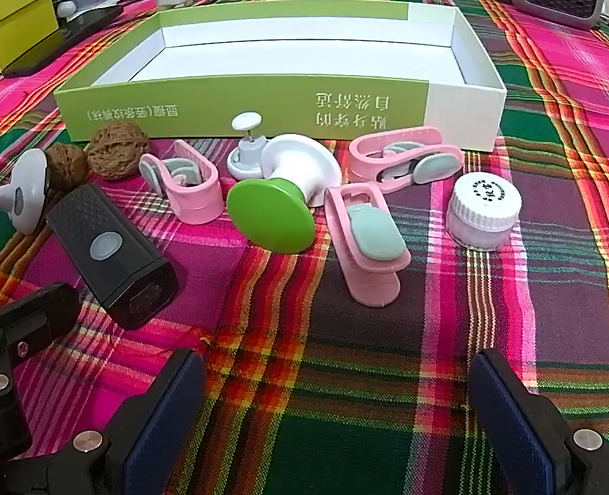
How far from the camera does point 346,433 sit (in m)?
0.107

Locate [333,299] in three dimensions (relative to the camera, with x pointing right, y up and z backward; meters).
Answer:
(0.010, -0.017, -0.139)

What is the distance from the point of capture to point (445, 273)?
0.142 m

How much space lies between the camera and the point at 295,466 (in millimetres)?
102

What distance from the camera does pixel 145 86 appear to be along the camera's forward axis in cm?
18.8

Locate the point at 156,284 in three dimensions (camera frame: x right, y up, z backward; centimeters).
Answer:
(-4.8, -1.2, -13.0)

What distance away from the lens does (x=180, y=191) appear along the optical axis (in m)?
0.156

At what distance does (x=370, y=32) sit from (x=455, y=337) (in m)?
0.250

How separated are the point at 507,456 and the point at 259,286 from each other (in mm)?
96

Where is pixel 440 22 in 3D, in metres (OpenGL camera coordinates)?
(0.099, 0.170, -0.268)

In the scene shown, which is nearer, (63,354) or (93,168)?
(63,354)

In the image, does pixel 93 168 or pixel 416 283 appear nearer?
pixel 416 283

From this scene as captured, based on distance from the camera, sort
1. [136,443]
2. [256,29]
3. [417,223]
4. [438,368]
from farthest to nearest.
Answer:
[256,29], [417,223], [438,368], [136,443]

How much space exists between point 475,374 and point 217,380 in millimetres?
75

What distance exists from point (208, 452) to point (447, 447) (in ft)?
0.219

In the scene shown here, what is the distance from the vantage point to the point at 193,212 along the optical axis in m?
0.163

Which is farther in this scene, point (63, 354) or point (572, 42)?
point (572, 42)

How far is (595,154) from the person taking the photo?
0.617 ft

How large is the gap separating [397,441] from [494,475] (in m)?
0.030

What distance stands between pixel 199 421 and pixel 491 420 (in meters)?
0.081

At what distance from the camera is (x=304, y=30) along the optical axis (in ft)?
0.951

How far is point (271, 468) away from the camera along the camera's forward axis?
10.2cm

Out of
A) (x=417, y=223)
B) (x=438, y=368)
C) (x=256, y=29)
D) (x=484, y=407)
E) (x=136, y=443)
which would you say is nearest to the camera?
(x=136, y=443)
